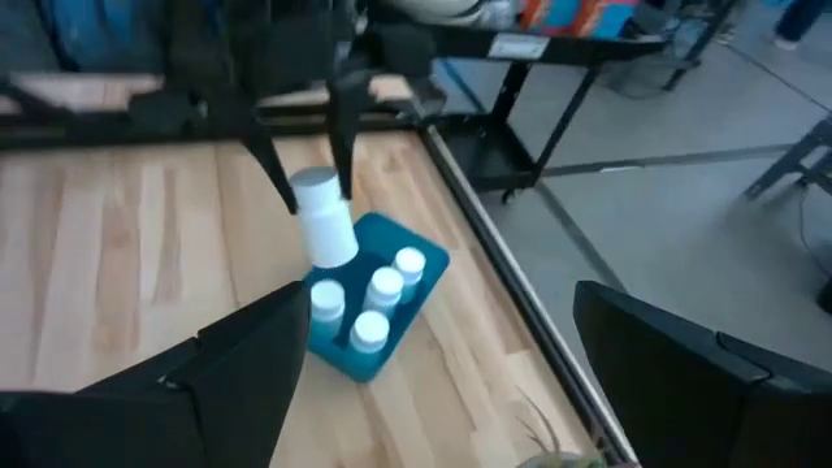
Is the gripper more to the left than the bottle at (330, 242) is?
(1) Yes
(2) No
2
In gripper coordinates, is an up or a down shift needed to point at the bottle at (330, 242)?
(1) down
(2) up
1
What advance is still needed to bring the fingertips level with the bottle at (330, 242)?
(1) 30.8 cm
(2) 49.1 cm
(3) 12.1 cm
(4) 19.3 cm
4
